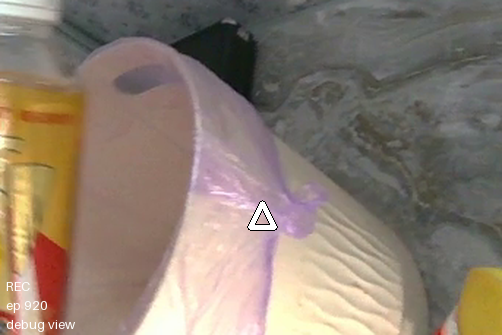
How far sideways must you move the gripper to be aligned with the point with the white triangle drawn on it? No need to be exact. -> right by 38mm
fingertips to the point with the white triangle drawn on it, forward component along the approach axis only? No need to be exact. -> 178mm
